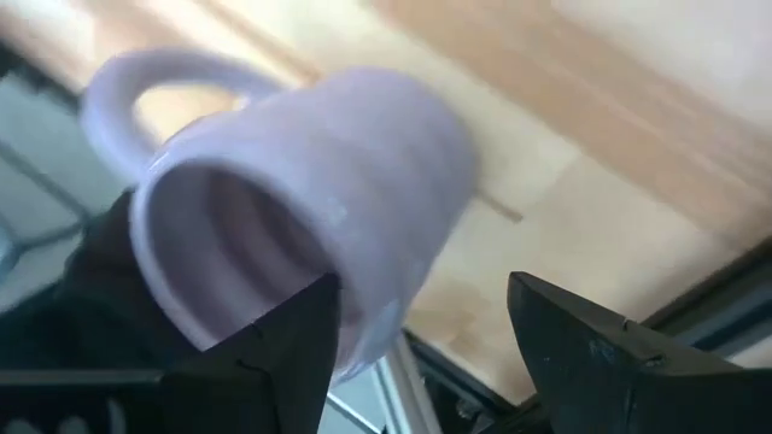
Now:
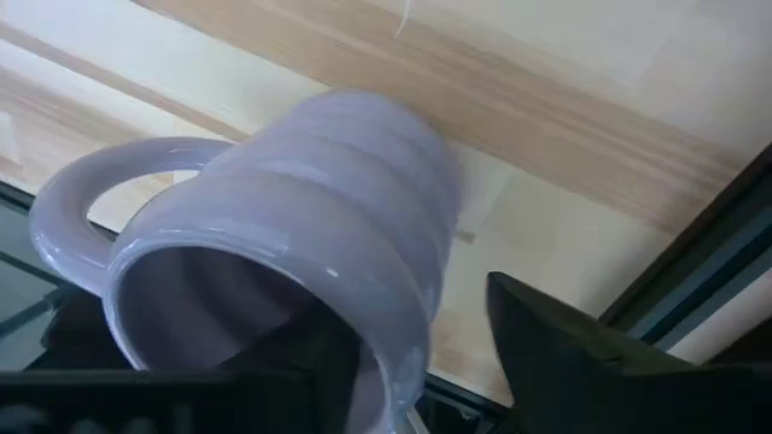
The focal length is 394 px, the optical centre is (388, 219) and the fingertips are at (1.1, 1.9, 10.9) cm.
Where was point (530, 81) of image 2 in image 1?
[619, 60]
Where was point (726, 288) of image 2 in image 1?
out of view
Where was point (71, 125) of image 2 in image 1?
[135, 24]
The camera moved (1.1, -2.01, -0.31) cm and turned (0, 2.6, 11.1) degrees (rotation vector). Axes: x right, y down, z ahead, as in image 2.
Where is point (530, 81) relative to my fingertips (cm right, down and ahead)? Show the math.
Same point in image 1: (619, 60)
Lens distortion: small
Corrected for the turn = (619, 60) rotated by (0, -2.6, -11.1) degrees = (562, 25)
Parallax in y = 25 - 81 = -56 px
Pixels from centre = 25 - 219 = -194 px
Depth = (focal length * move down - pixels from centre * move ahead) / parallax = (394 * (-2.01) - (-194) * (-0.31)) / (-56) = (-791.94 - 60.14) / (-56) = -852.08 / (-56) = 15.2 cm
Right of the camera = (x - centre x) * depth / focal length = (530 - 388) * 15.2 / 394 = 5.5 cm
Down from the camera = (y - centre y) * depth / focal length = (81 - 219) * 15.2 / 394 = -5.3 cm
From the fingertips = (right, down, depth) - fingertips = (5.5, -5.3, 15.2) - (1.1, 1.9, 10.9) = (4.4, -7.2, 4.3) cm
Between the fingers? no
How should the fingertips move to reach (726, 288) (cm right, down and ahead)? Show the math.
Same point in image 1: out of view, so can't triangulate
Estimated depth: about 14.9 cm
Right of the camera: about 13.0 cm
Down from the camera: about 2.7 cm
From the fingertips = (right, down, depth) - fingertips = (13.0, 2.7, 14.9) - (1.1, 1.9, 10.9) = (11.9, 0.8, 4.0) cm
Between the fingers? no
